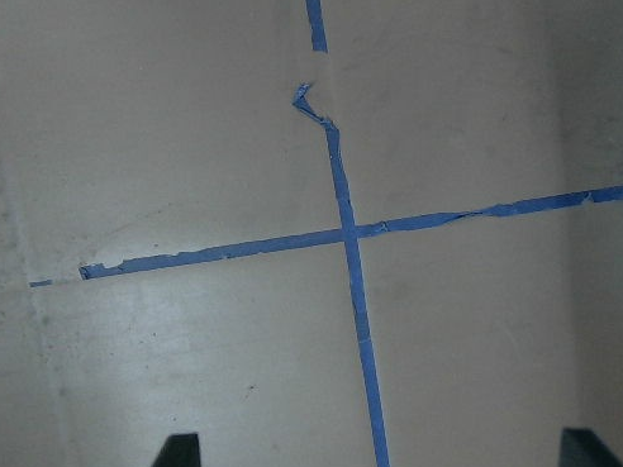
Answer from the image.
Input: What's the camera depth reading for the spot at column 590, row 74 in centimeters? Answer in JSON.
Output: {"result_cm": 41.0}
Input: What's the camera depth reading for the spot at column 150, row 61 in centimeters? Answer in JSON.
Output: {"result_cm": 43.2}
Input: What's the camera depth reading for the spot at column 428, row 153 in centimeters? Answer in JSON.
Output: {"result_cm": 42.7}
